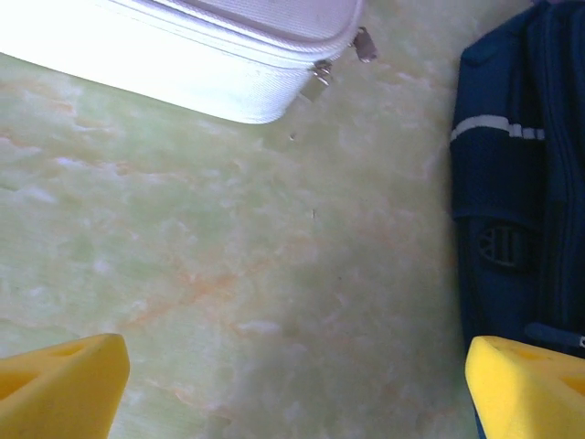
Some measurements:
So how far away from us is the white zipped case at (210,55) in this picture? (in millimeters)
183 mm
Let me know the depth of the spot at pixel (403,156). (in millimeters)
310 mm
What is the depth value of the spot at pixel (583,134)? (in millimeters)
263 mm
i need the depth for the spot at pixel (223,333)
(in millimeters)
237 mm
Is the student bag at (521,183) at less than 140 mm from the camera?
No
What's the z-distance of the spot at pixel (166,108) from the camera? (in millimeters)
245 mm
